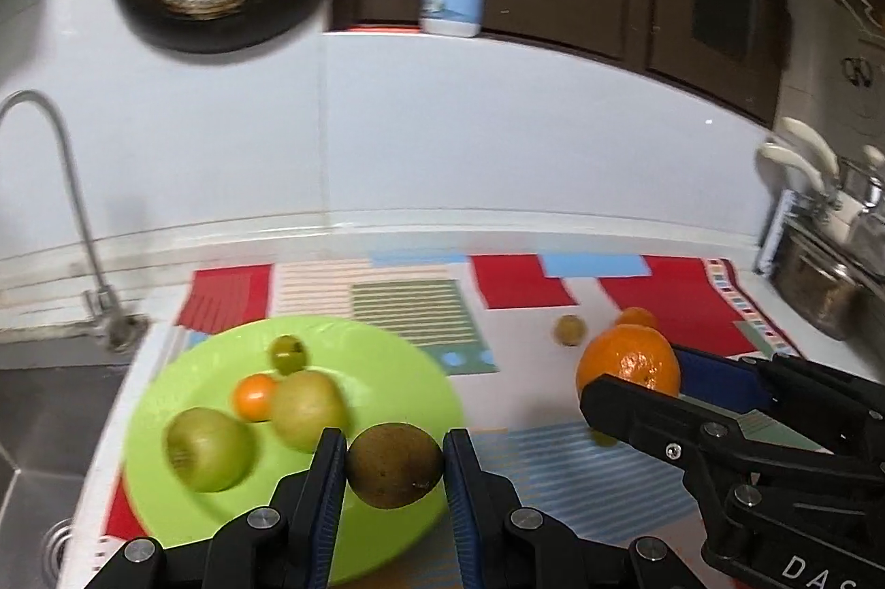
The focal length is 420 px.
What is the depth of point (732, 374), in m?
0.12
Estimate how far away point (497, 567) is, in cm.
7.1
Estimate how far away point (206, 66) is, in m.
0.30
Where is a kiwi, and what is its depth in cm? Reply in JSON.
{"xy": [394, 466], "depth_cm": 10.9}
